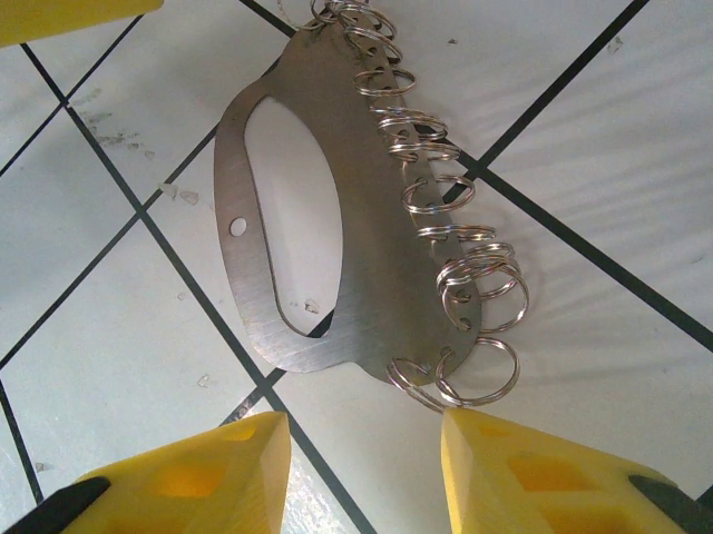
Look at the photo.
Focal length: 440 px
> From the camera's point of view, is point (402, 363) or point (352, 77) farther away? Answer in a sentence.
Of the pair point (352, 77) and point (402, 363), the one farther out is point (352, 77).
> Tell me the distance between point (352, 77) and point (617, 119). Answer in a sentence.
distance from point (352, 77) to point (617, 119) is roughly 0.092 m
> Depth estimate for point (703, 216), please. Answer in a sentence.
Point (703, 216) sits 0.115 m from the camera.
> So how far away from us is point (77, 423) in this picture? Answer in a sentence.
From the viewpoint of this photo, point (77, 423) is 0.172 m away.
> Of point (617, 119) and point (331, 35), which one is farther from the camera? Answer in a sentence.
Looking at point (331, 35) and point (617, 119), the one further back is point (331, 35).
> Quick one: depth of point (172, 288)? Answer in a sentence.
Point (172, 288) appears at a camera distance of 0.173 m.
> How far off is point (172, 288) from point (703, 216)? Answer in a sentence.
The actual distance between point (703, 216) and point (172, 288) is close to 0.176 m.
